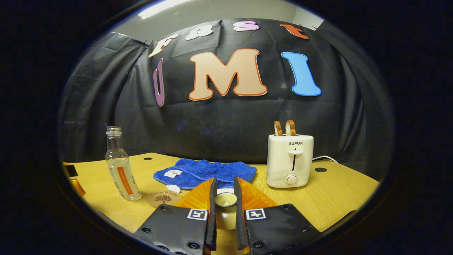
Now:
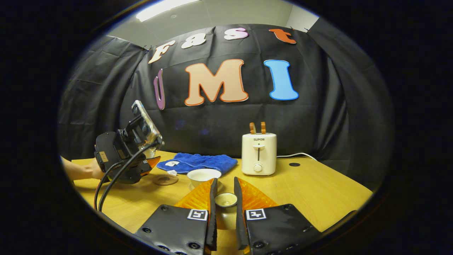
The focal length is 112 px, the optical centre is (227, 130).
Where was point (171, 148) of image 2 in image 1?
[172, 153]
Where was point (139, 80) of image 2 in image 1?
[138, 75]
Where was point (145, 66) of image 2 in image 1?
[145, 60]
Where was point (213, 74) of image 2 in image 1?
[224, 64]
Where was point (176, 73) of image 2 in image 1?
[178, 64]
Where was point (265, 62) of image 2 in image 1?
[283, 54]
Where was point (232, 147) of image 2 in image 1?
[247, 151]
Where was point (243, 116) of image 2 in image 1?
[261, 114]
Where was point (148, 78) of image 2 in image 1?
[147, 73]
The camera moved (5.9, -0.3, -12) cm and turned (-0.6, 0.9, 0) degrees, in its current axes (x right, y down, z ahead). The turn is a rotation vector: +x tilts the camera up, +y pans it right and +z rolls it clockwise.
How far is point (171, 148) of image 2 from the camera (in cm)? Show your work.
Match in image 1: (172, 153)
Lens distortion: too large to triangulate
Estimated depth ≈ 74.6 cm
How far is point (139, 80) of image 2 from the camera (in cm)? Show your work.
Match in image 1: (138, 75)
Lens distortion: too large to triangulate
Estimated depth ≈ 73.2 cm
